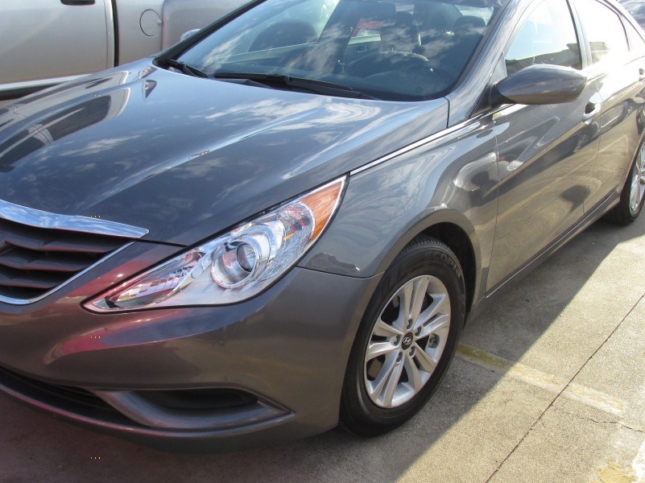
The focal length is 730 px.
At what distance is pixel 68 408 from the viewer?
7.15ft

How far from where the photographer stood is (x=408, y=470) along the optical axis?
2517 millimetres

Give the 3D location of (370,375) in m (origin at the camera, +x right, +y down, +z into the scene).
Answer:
(0.17, 0.46, 2.52)

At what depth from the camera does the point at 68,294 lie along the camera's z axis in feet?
6.77

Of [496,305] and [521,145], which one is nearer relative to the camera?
[521,145]

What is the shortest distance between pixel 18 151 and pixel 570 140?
241 cm

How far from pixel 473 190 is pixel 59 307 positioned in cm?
150

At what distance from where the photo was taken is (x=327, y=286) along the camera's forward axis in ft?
7.08

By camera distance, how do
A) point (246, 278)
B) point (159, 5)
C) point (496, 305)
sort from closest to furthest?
1. point (246, 278)
2. point (496, 305)
3. point (159, 5)

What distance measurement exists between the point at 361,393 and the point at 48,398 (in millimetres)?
975

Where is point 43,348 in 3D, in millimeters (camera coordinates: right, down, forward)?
(-788, 302, 2098)

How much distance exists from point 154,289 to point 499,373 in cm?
171

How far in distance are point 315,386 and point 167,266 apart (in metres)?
0.58

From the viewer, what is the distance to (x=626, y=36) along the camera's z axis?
14.7 ft

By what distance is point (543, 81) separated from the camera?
2831 mm

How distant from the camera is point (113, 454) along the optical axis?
8.41 ft

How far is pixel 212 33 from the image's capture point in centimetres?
387

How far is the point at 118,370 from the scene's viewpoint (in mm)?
2050

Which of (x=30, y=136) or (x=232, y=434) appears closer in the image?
(x=232, y=434)

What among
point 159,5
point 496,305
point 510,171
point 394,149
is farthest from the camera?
point 159,5

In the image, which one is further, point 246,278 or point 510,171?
point 510,171

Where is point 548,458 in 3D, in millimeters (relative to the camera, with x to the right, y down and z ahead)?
(813, 780, 2614)

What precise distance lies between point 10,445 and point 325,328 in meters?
1.26
